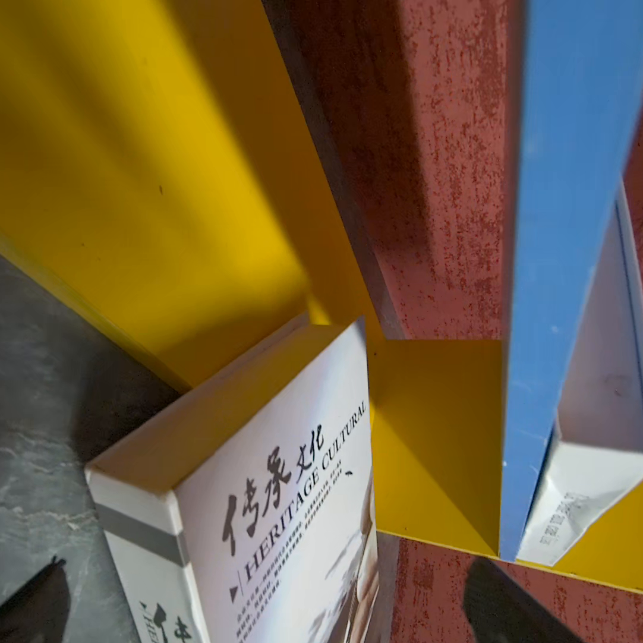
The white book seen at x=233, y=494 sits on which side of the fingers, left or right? Should be left.
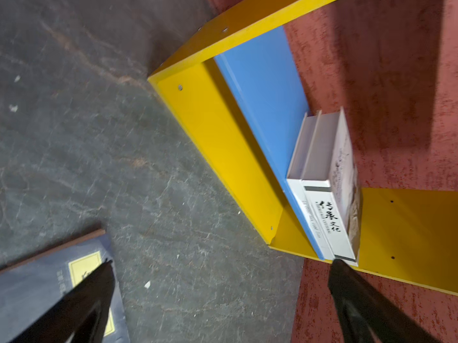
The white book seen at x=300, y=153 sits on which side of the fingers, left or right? Should be right.
